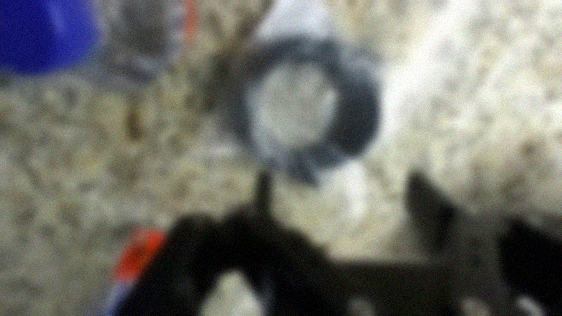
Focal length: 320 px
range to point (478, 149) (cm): 34
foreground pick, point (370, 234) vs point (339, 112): point (339, 112)
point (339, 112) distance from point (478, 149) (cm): 16
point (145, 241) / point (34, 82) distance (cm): 16
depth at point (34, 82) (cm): 26
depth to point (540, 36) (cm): 30
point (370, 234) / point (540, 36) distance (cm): 25
